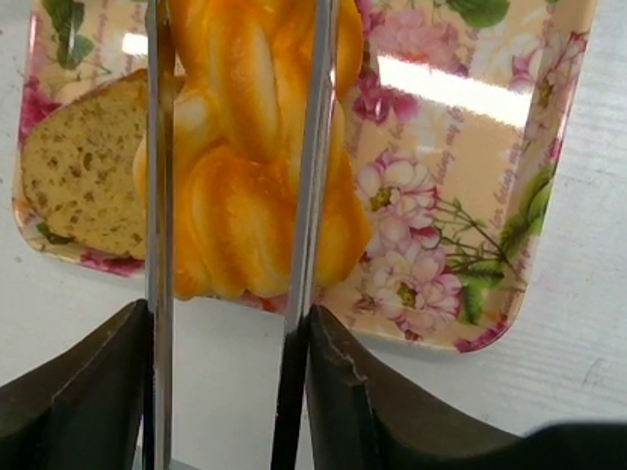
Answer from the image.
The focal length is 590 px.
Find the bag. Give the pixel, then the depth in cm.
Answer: no bag visible
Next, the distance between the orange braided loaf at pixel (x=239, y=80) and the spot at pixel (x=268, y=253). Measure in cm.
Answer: approximately 5 cm
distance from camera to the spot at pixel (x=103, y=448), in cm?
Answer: approximately 10 cm
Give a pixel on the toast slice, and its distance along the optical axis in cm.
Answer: (x=88, y=160), 24 cm
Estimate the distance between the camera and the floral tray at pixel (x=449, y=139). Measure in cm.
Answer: approximately 23 cm
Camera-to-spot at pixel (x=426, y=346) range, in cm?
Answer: approximately 22 cm
